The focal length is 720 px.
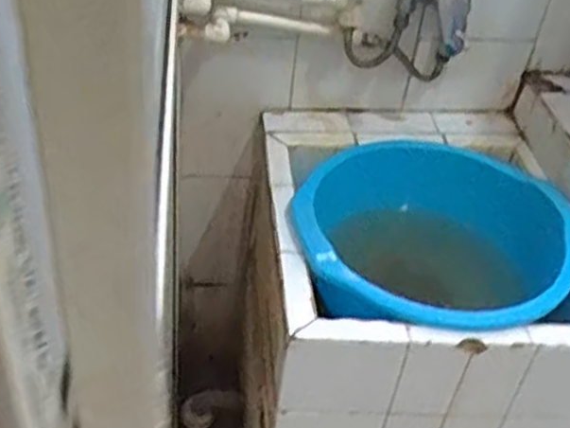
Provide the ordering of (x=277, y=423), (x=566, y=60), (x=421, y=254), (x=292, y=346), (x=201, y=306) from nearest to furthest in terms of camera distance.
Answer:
1. (x=292, y=346)
2. (x=277, y=423)
3. (x=421, y=254)
4. (x=566, y=60)
5. (x=201, y=306)

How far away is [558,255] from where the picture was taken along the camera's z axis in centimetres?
111.8

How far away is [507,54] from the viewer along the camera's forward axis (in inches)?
52.34

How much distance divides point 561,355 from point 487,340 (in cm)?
10.5

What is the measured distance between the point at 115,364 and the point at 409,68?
3.492 feet

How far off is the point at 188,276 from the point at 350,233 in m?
0.57

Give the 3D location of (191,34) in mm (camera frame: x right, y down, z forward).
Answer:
(-155, -297, 1173)

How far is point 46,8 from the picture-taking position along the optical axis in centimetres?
24.0

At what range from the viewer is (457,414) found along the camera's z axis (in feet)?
3.57

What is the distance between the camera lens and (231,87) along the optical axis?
1310 millimetres

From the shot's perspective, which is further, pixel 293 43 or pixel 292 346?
pixel 293 43

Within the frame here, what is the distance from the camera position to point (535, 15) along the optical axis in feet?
4.23

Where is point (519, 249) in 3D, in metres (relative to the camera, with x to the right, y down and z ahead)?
(0.355, 0.053, 1.155)

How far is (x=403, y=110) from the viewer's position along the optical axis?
1383 millimetres

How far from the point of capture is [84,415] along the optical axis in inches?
14.87

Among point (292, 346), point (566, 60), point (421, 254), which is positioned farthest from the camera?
point (566, 60)

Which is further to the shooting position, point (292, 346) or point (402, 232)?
point (402, 232)

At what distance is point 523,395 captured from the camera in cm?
106.4

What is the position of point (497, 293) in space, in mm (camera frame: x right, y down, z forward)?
(319, 118, 1145)

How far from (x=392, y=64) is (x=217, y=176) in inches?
16.53

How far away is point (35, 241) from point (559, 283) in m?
0.93

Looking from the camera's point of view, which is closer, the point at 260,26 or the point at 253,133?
the point at 260,26

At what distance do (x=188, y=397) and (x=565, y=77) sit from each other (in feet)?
3.56
